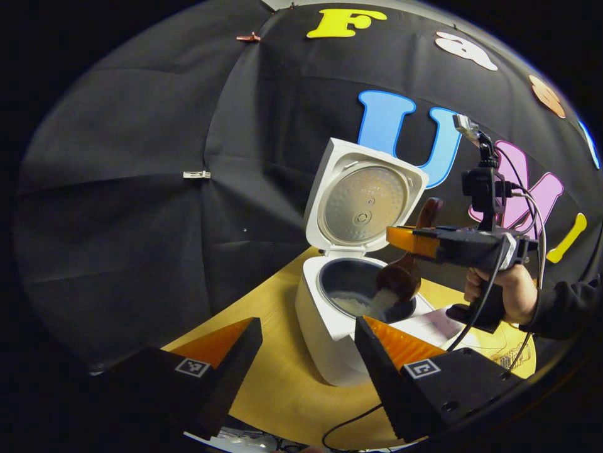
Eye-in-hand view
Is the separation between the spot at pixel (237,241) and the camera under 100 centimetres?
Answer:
Yes.
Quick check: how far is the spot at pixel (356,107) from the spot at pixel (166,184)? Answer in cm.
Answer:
61.9 centimetres.
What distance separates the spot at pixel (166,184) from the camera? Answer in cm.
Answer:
50.2 centimetres.
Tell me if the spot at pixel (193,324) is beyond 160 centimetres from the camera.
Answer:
No.
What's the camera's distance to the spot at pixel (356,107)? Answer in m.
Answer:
0.483 metres.
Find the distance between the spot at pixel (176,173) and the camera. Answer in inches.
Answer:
20.4 inches.
